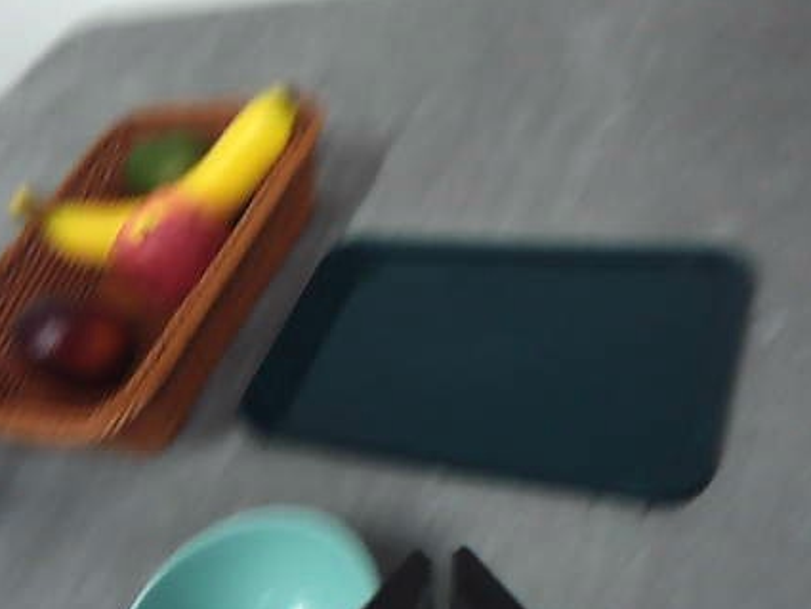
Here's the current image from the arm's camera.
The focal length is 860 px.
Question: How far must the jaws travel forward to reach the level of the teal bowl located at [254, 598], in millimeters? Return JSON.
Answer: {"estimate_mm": 239}

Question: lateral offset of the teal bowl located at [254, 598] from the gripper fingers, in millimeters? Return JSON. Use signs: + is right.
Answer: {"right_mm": -87}

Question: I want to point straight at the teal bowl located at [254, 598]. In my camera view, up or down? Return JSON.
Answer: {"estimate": "down"}

